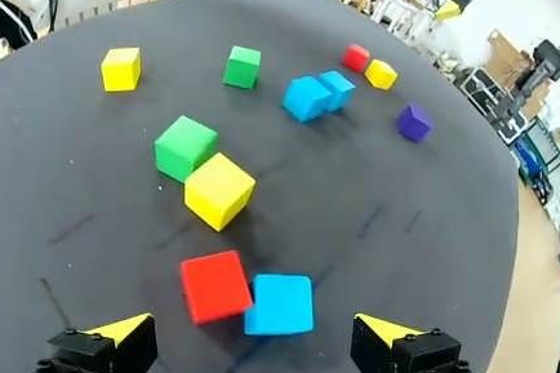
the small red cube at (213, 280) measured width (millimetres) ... 31
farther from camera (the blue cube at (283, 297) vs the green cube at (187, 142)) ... green cube
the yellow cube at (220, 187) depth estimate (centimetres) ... 15
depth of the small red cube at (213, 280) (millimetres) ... 129
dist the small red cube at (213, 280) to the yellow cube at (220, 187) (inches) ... 2
